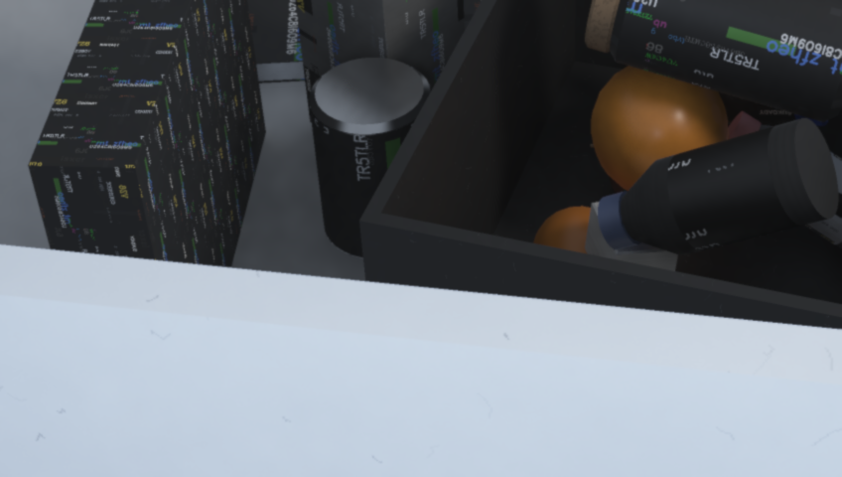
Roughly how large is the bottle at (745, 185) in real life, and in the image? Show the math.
Actual size ≈ 12.8 cm
Edge pixels: (599, 224), (833, 163)
Apparent size = √((833 − 599)² + (224 − 163)²) = 242 px
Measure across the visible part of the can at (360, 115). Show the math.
Actual size ≈ 10.5 cm
Edge pixels: (321, 211), (384, 57)
Apparent size = √((384 − 321)² + (211 − 57)²) = 166 px
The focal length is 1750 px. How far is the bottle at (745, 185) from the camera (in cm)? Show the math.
Distance from the camera = focal length × actual size / apparent size = 1750 × 12.8 / 242 = 92.6 cm
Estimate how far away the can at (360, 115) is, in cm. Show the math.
Distance from the camera = focal length × actual size / apparent size = 1750 × 10.5 / 166 = 110.7 cm
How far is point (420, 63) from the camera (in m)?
1.118
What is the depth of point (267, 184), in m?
1.168
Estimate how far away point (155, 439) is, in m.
0.525
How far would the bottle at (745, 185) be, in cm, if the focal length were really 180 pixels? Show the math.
Distance from the camera = focal length × actual size / apparent size = 180 × 12.8 / 242 = 9.5 cm
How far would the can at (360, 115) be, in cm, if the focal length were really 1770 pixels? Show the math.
Distance from the camera = focal length × actual size / apparent size = 1770 × 10.5 / 166 = 112.0 cm
